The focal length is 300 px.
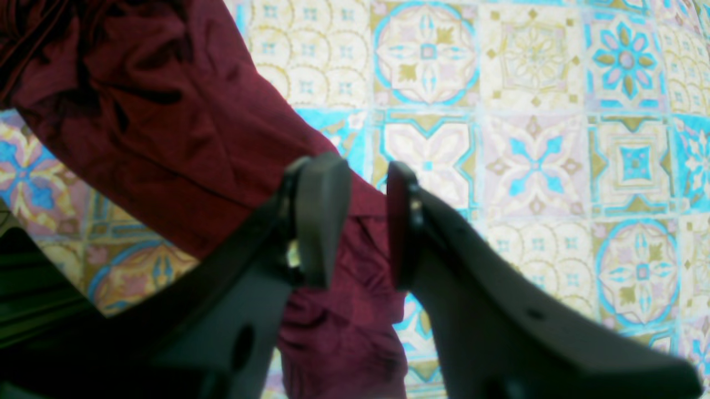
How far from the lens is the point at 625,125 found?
0.254 metres

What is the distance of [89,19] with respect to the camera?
196 millimetres

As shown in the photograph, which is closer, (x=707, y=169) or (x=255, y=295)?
(x=255, y=295)

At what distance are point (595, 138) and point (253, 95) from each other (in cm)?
27.3

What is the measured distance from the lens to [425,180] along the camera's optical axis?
226mm

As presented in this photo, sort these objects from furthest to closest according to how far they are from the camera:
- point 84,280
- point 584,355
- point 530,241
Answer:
1. point 530,241
2. point 84,280
3. point 584,355

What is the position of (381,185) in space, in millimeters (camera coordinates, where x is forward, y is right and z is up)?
(221, 19, 11)

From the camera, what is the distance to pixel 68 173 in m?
0.195

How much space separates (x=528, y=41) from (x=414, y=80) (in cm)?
10.6

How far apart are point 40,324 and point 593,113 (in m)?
0.522

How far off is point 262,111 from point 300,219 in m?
0.149

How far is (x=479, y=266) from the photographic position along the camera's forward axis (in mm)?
66

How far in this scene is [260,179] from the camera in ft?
0.665

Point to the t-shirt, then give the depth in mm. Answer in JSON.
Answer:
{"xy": [167, 122], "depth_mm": 194}

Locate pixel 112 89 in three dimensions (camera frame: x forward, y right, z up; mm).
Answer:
(191, -155, 71)

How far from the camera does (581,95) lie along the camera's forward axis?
25.1 centimetres

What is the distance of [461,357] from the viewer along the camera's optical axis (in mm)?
71

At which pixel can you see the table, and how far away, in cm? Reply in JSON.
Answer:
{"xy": [532, 138], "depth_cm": 24.2}

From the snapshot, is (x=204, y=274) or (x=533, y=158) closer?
(x=204, y=274)
